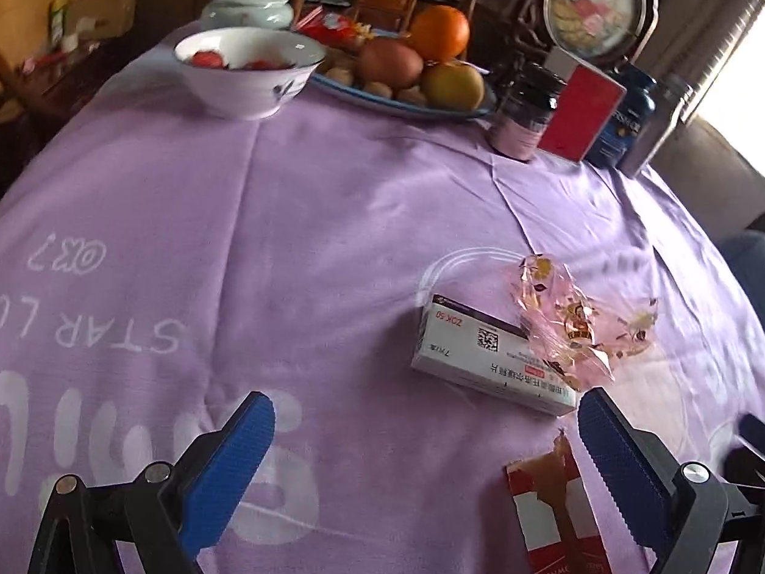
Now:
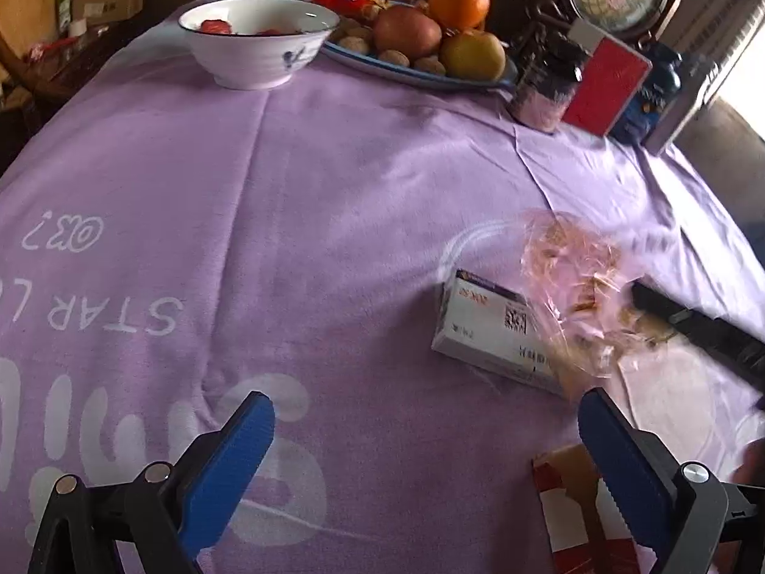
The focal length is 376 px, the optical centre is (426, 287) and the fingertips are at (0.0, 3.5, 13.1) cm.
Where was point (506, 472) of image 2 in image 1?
[482, 477]
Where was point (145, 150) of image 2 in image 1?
[143, 178]
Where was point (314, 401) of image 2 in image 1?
[306, 414]
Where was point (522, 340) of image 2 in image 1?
[493, 357]
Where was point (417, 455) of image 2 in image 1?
[399, 463]
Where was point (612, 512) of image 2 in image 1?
[584, 513]
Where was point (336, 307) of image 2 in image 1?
[324, 329]
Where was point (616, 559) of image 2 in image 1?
[588, 556]
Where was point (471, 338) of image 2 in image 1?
[447, 357]
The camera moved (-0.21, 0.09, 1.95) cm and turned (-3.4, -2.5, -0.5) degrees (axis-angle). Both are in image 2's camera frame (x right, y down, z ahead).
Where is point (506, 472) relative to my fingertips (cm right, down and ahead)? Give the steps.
In image 1: (482, 477)
Lens distortion: too large to triangulate
Depth: about 16.0 cm
Right of the camera: about 3.8 cm
Down from the camera: about 8.7 cm
Offset = (right, down, depth) - fingertips = (3.8, 8.7, 16.0) - (0.0, 3.5, 13.1) = (3.8, 5.2, 2.9) cm
Would the fingertips close on that exact spot? no
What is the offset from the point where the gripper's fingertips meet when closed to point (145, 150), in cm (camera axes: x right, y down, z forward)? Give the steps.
In image 1: (143, 178)
Lens distortion: too large to triangulate
Depth: about 19.9 cm
Right of the camera: about -20.1 cm
Down from the camera: about -9.8 cm
Offset = (right, down, depth) - fingertips = (-20.1, -9.8, 19.9) - (0.0, 3.5, 13.1) = (-20.1, -13.3, 6.8) cm
Would the fingertips close on that exact spot? no
